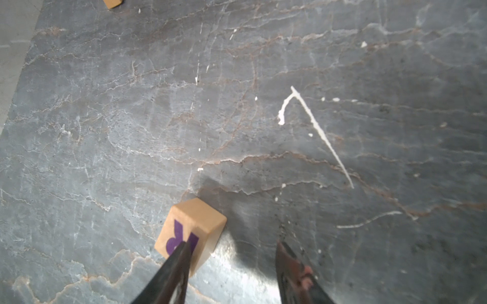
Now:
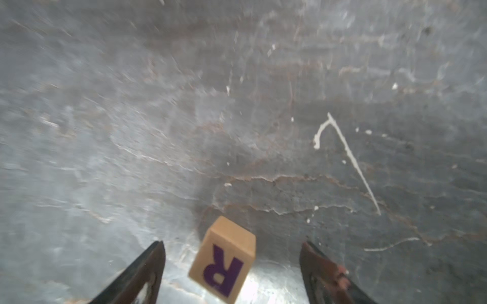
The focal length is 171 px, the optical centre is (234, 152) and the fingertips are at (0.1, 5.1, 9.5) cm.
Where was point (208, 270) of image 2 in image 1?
[170, 243]
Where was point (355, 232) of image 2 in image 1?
[326, 208]
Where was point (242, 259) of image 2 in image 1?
[197, 234]
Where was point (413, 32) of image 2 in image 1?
out of view
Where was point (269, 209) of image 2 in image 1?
[238, 190]
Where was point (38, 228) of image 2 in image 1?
[62, 218]
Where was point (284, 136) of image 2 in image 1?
[249, 116]
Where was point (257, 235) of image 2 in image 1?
[228, 215]
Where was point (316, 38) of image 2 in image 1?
[276, 12]
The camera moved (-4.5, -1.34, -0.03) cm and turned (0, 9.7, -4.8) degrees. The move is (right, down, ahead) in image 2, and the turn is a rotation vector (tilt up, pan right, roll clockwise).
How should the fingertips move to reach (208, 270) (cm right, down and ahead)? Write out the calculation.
Match in image 1: (170, 243)
Lens distortion: small
Corrected for the turn = (170, 243) rotated by (0, -9.7, 4.8) degrees = (126, 244)
Disparity in x = 126 - 208 = -82 px
Pixels from centre = 126 - 234 = -108 px
Depth = (focal length × move right - pixels from centre × move ahead) / disparity = (171 × (-4.5) - (-108) × (-0.03)) / (-82) = (-769.5 - 3.24) / (-82) = -772.74 / (-82) = 9.4 cm
Right of the camera ≈ -1.4 cm
Down from the camera ≈ 6.1 cm
From the fingertips = (right, down, depth) - fingertips = (-1.4, 6.1, 9.4) - (0.1, 5.1, 9.5) = (-1.5, 1.0, -0.1) cm
Between the fingers? yes
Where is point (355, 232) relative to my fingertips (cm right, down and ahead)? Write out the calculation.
Match in image 1: (326, 208)
Lens distortion: small
Corrected for the turn = (326, 208) rotated by (0, -9.7, 4.8) degrees = (287, 210)
Disparity in x = 287 - 355 = -68 px
Pixels from centre = 287 - 234 = 53 px
Depth = (focal length × move right - pixels from centre × move ahead) / disparity = (171 × (-4.5) - 53 × (-0.03)) / (-68) = (-769.5 - (-1.59)) / (-68) = -767.91 / (-68) = 11.3 cm
Right of the camera ≈ 8.1 cm
Down from the camera ≈ 5.0 cm
From the fingertips = (right, down, depth) - fingertips = (8.1, 5.0, 11.3) - (0.1, 5.1, 9.5) = (8.0, -0.1, 1.8) cm
Between the fingers? no
